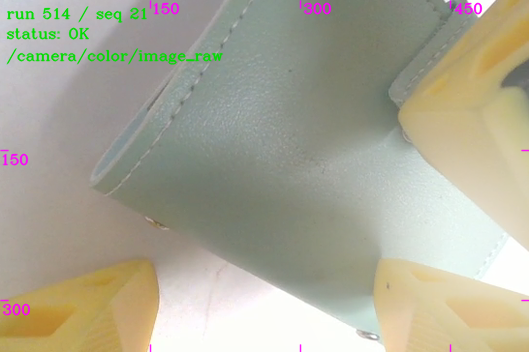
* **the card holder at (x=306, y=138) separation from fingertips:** 3.9 cm
